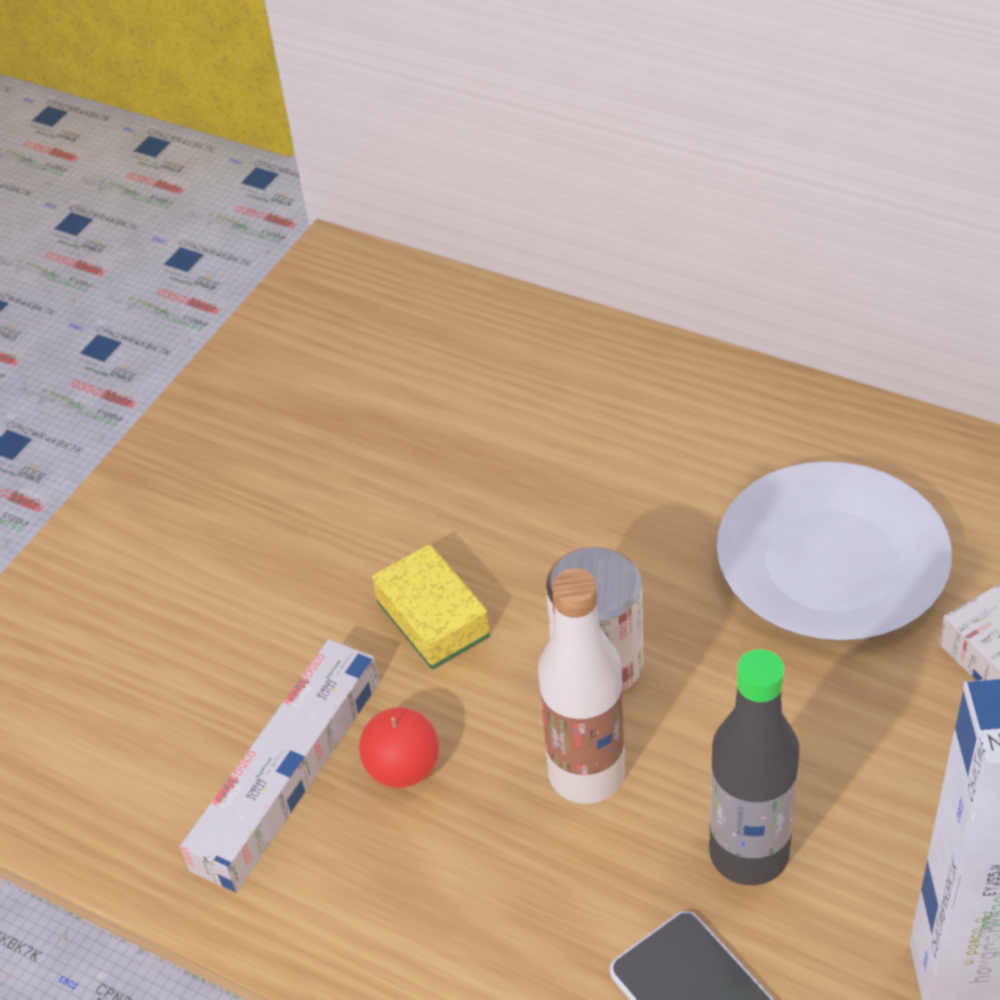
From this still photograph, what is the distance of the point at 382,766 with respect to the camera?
134.8 centimetres

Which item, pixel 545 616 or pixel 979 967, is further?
pixel 545 616

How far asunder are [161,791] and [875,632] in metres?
0.58

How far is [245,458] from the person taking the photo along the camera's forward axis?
5.353 ft

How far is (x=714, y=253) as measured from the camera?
63.53 inches

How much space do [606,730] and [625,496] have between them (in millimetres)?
322

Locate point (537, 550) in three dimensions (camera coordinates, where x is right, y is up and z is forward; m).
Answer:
(0.032, -0.044, 1.533)

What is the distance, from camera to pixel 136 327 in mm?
2853

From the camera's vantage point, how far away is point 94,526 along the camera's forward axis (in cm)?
158.9

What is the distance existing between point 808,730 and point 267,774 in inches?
16.64

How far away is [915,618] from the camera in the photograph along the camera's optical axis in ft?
4.69

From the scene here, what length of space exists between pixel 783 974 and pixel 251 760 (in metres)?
0.43

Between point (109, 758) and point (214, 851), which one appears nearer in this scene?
point (214, 851)

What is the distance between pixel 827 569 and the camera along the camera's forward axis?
149.1 centimetres

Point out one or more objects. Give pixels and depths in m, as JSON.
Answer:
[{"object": "bottle", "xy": [581, 696], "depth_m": 1.258}, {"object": "sponge", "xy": [431, 606], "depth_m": 1.453}]

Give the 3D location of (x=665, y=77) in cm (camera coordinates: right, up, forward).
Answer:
(14.0, 35.7, 149.8)

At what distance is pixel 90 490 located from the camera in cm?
161.9

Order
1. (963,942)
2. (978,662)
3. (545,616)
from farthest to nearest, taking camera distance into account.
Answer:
(545,616)
(978,662)
(963,942)
